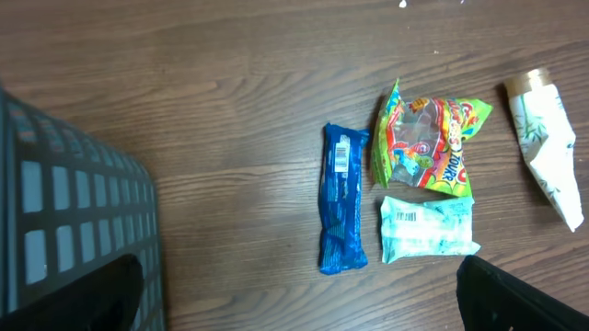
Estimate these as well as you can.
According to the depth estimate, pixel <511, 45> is 428 mm from the camera.
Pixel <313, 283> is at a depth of 386 mm.
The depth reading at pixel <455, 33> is 426 mm.
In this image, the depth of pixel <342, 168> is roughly 367 mm.
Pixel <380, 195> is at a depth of 400 mm.
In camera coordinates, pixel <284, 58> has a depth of 411 mm.
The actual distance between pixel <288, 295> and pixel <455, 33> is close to 432 mm.
